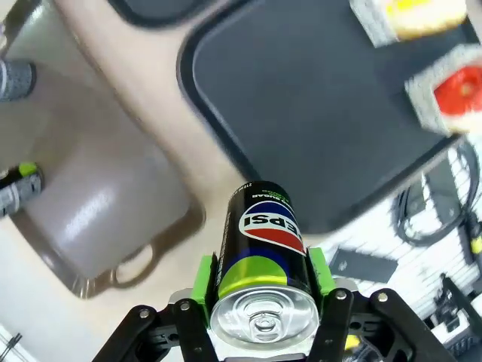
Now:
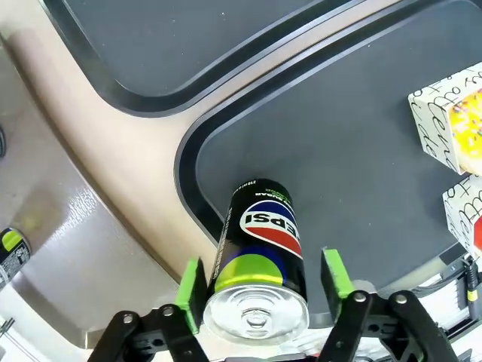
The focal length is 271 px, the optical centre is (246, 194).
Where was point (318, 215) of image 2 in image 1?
[295, 104]
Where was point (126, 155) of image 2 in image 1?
[137, 68]
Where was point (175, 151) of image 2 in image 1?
[175, 59]
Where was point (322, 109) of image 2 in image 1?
[284, 18]
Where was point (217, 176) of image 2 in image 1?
[208, 74]
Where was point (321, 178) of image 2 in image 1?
[291, 70]
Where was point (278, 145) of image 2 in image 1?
[254, 46]
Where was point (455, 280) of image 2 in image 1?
[456, 228]
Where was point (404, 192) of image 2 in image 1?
[367, 83]
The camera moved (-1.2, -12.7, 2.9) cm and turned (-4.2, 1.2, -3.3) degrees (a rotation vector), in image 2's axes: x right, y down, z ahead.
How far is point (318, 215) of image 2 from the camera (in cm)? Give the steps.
Same point in image 1: (295, 104)
Lens distortion: too large to triangulate
Depth ≈ 23.1 cm
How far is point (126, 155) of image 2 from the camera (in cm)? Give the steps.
Same point in image 1: (137, 68)
Lens distortion: too large to triangulate
Depth ≈ 21.2 cm
